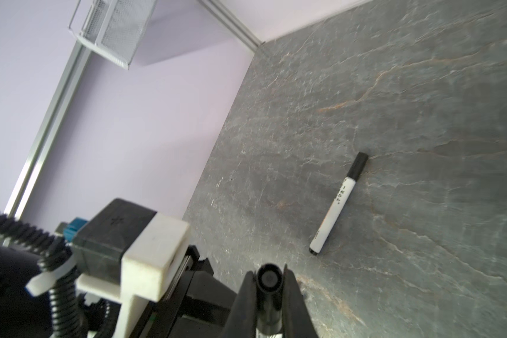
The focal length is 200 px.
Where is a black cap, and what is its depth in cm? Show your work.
Location: (359, 163)
Edge pixels: (351, 178), (364, 153)
Size in the image = sqrt((364 - 351)**2 + (178 - 153)**2) = 28 px
Actual size ~ 3.3 cm
Depth = focal length * actual size / size in the image = 200 * 3.3 / 28 = 23.6 cm
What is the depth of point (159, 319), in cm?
13.6
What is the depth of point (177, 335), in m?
0.128
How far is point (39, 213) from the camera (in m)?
0.522
